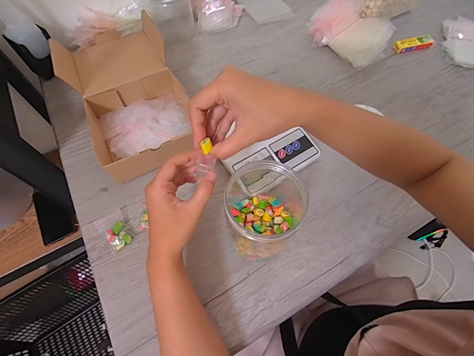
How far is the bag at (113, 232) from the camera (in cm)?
37.1
